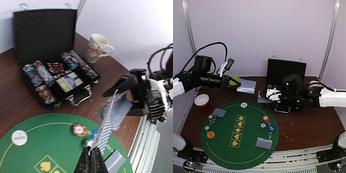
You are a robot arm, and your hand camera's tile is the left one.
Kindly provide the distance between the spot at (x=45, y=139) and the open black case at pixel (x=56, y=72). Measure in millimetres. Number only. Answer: 267
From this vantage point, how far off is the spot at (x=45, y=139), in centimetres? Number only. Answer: 33.2
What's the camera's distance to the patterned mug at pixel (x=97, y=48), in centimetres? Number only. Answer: 55.3
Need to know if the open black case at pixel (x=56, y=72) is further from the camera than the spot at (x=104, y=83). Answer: No
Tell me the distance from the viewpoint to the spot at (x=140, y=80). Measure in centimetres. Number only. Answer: 23.2
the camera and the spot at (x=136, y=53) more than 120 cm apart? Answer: No
